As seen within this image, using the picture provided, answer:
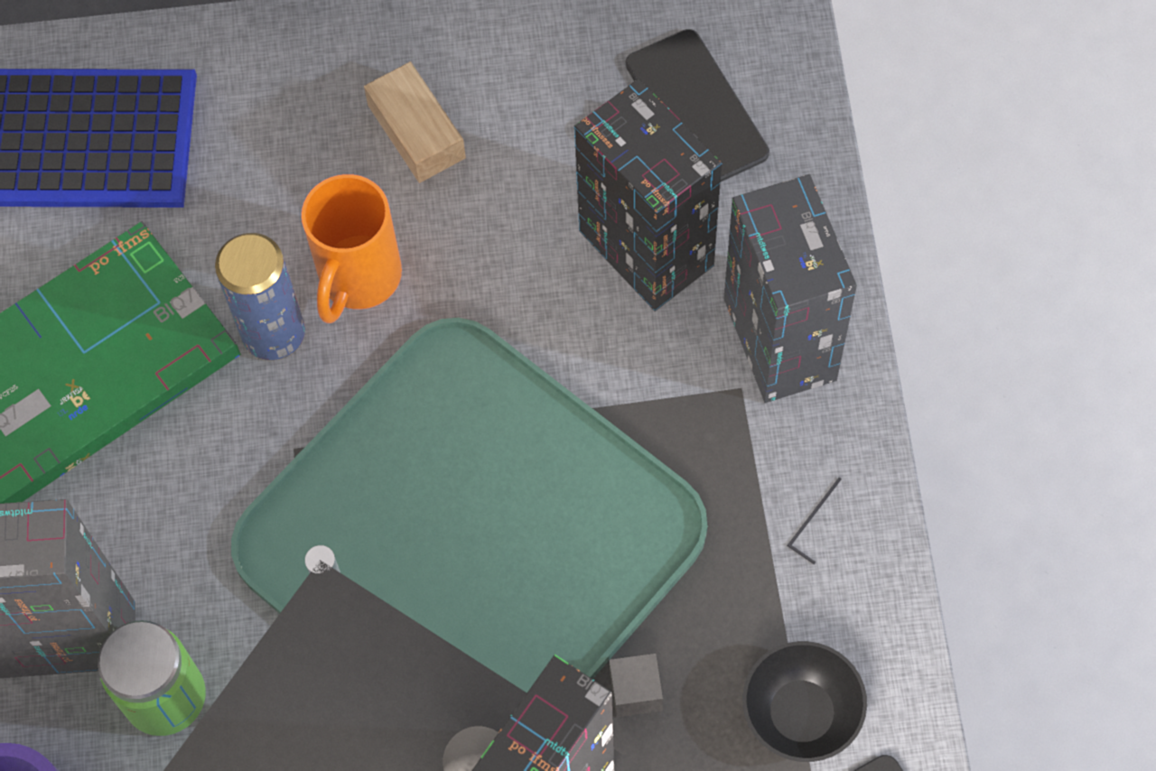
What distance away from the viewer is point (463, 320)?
1840 millimetres

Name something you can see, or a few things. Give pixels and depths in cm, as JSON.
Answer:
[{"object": "bowl", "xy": [805, 701], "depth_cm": 171.5}, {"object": "can", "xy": [260, 295], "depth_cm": 173.0}]

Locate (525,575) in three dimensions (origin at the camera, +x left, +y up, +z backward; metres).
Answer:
(0.041, -0.149, -1.762)

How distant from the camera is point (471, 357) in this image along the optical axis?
72.31 inches

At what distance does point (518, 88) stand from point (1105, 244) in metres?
0.985

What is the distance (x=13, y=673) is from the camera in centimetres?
173.0

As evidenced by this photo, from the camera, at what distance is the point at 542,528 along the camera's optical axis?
69.95 inches

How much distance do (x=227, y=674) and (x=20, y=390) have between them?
293mm

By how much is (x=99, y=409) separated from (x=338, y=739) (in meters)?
0.598

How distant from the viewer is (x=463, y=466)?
179.9cm

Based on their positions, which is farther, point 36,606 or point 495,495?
point 495,495

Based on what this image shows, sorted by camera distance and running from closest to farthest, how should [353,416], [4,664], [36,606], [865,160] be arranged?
[36,606] < [4,664] < [353,416] < [865,160]

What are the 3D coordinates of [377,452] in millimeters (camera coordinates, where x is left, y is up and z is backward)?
(162, -54, -1806)

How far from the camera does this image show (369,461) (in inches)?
70.97

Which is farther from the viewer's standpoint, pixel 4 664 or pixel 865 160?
pixel 865 160

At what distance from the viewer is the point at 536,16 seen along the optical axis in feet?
6.460

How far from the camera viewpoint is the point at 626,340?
6.048 ft

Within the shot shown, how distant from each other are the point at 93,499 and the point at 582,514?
1.289 ft
